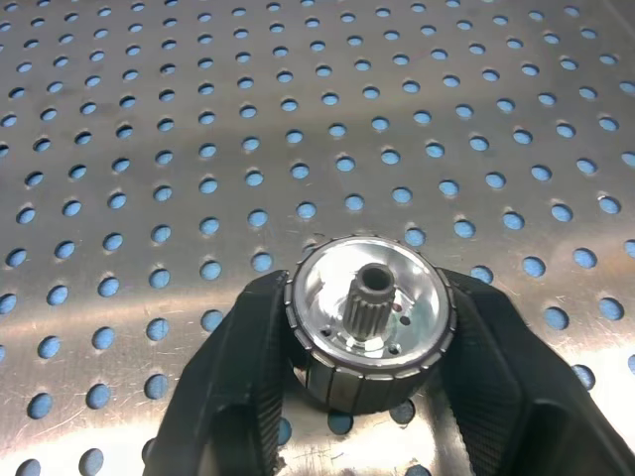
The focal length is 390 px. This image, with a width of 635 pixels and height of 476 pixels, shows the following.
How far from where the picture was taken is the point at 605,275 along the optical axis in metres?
0.119

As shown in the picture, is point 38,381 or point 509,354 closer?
point 509,354

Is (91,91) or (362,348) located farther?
(91,91)

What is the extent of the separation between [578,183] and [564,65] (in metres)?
0.061

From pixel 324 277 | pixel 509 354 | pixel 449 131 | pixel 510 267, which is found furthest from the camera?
pixel 449 131

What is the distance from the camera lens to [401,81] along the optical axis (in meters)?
0.163

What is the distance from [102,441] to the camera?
0.316ft

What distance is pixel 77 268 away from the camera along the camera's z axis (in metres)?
0.121

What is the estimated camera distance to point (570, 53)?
0.544ft

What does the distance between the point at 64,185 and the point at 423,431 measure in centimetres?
13.9

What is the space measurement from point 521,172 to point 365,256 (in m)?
0.084

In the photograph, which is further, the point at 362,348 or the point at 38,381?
the point at 38,381

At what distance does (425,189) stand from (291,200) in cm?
4.6

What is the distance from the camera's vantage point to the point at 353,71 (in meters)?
0.164

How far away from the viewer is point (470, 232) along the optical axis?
0.127 metres

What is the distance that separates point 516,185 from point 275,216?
0.276 feet

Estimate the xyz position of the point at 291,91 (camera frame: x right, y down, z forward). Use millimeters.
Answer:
(-9, -59, 158)

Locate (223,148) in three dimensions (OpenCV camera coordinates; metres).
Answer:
(-0.033, -0.033, 0.146)

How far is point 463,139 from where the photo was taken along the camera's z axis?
146 mm

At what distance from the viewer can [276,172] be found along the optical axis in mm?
140

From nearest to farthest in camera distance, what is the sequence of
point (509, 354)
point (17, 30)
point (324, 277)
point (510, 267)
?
point (509, 354) < point (324, 277) < point (510, 267) < point (17, 30)

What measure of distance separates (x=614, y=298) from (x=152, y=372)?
13.4cm

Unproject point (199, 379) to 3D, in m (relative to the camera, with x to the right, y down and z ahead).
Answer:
(-0.019, 0.023, 0.064)
